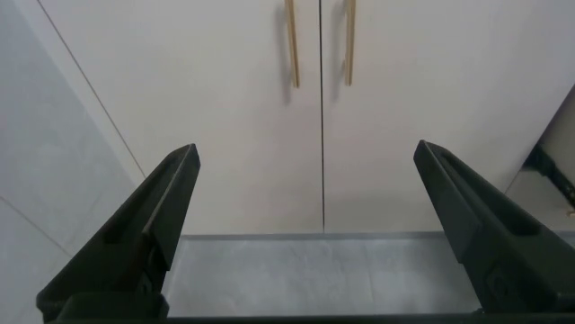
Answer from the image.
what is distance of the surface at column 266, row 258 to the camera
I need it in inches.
35.5
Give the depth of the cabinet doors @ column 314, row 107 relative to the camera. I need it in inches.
20.6
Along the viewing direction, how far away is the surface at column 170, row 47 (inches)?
18.0
